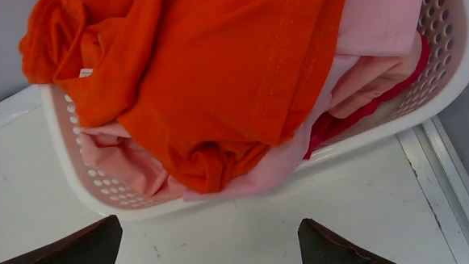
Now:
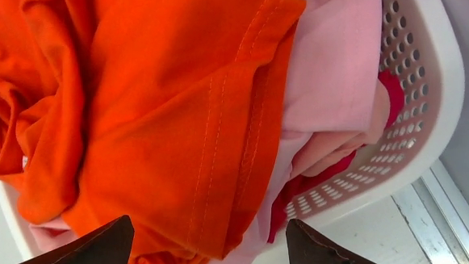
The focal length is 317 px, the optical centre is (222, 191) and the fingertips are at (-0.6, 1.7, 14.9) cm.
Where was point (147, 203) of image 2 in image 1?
[213, 95]
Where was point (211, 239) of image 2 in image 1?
[270, 127]
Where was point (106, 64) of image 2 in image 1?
out of view
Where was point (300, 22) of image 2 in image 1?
out of view
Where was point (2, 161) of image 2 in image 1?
[63, 69]
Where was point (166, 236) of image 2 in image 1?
[228, 124]
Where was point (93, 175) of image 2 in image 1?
[159, 76]
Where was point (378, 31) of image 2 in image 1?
out of view
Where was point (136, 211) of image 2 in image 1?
[201, 103]
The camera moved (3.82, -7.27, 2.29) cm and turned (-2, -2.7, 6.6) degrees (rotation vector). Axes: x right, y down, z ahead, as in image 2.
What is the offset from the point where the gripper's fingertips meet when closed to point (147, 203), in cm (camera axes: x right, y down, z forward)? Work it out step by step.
Same point in image 1: (213, 95)
Lens distortion: small
Corrected for the turn = (213, 95) rotated by (2, 2.7, -6.6) degrees = (216, 84)
Parallax in y = 84 - 203 = -119 px
Pixels from centre = 84 - 191 = -107 px
Depth = (focal length × move down - pixels from centre × move ahead) / parallax = (317 × (-7.27) - (-107) × 2.29) / (-119) = (-2304.59 - (-245.03)) / (-119) = -2059.56 / (-119) = 17.3 cm
Right of the camera = (x - centre x) × depth / focal length = (147 - 222) × 17.3 / 317 = -4.1 cm
Down from the camera = (y - centre y) × depth / focal length = (203 - 191) × 17.3 / 317 = 0.7 cm
From the fingertips = (right, down, depth) - fingertips = (-4.1, 0.7, 17.3) - (-0.6, 1.7, 14.9) = (-3.5, -1.0, 2.4) cm
If I closed now, would that point be between the fingertips? no
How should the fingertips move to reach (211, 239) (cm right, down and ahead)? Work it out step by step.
Same point in image 1: (270, 127)
Lens distortion: small
Corrected for the turn = (270, 127) rotated by (2, 2.7, -6.6) degrees = (277, 109)
Parallax in y = 109 - 239 = -130 px
Pixels from centre = 109 - 191 = -82 px
Depth = (focal length × move down - pixels from centre × move ahead) / parallax = (317 × (-7.27) - (-82) × 2.29) / (-130) = (-2304.59 - (-187.78)) / (-130) = -2116.81 / (-130) = 16.3 cm
Right of the camera = (x - centre x) × depth / focal length = (211 - 222) × 16.3 / 317 = -0.6 cm
Down from the camera = (y - centre y) × depth / focal length = (239 - 191) × 16.3 / 317 = 2.5 cm
From the fingertips = (right, down, depth) - fingertips = (-0.6, 2.5, 16.3) - (-0.6, 1.7, 14.9) = (0.0, 0.8, 1.4) cm
If I closed now, would that point be between the fingertips? maybe
